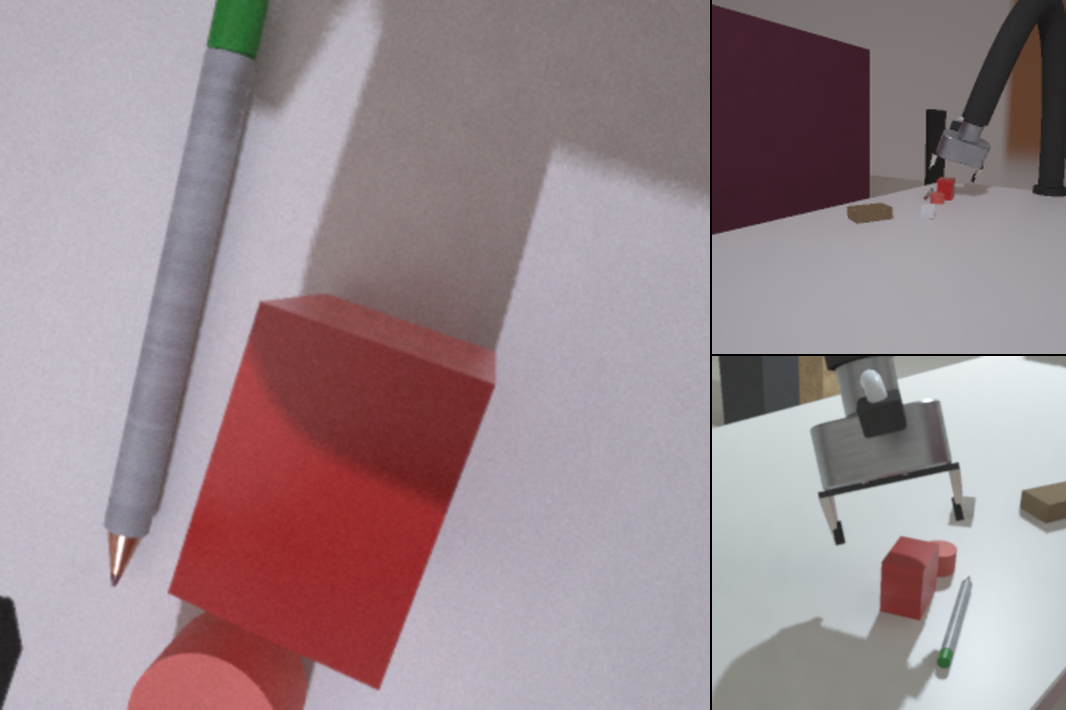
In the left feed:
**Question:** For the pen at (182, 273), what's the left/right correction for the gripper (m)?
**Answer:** Just about 0.033 meters left.

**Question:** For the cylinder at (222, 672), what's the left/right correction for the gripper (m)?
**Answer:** Just about 0.024 meters left.

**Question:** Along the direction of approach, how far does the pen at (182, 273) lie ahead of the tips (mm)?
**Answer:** The pen at (182, 273): 75 millimeters.

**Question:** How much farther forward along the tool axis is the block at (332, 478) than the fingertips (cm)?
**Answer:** 1.9 centimeters along the approach axis.

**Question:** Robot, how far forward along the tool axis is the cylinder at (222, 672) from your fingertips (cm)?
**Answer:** 3.1 centimeters more.

